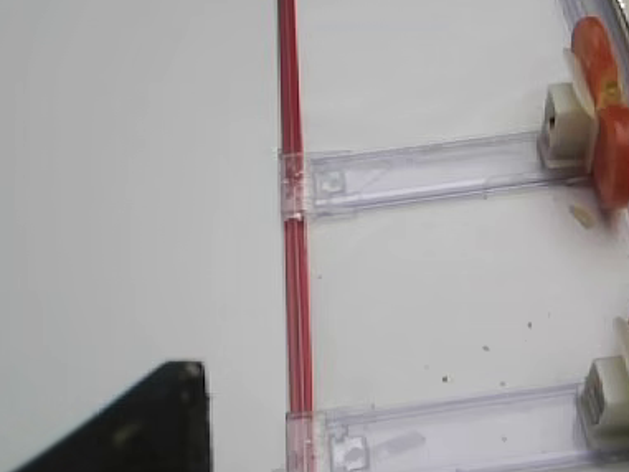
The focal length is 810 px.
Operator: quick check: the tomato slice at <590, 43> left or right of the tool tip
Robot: Right.
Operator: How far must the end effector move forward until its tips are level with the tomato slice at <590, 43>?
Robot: ~27.4 cm.
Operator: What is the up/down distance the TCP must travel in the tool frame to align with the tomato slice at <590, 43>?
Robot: Up 1.3 cm.
